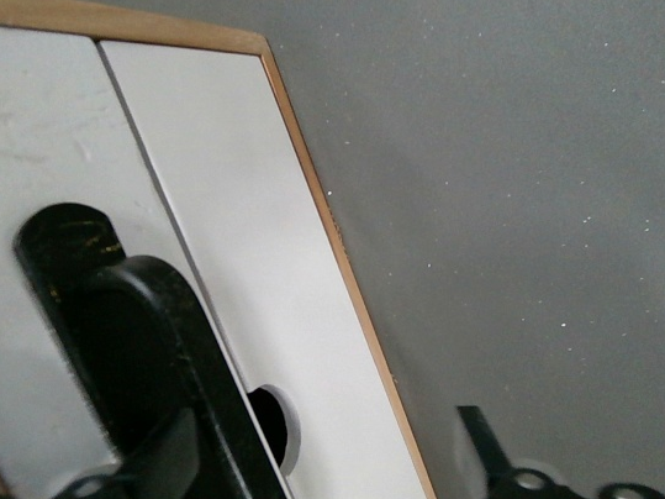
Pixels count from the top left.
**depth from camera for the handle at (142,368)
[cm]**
13.5 centimeters from the camera.

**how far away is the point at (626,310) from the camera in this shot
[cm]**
It's about 22.9 centimeters away.

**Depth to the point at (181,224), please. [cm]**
It's about 17.4 centimeters away.

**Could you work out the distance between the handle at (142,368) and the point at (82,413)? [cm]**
It comes to 1.9 centimeters.

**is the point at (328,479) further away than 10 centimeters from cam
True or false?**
True

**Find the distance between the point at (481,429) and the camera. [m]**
0.130 meters.

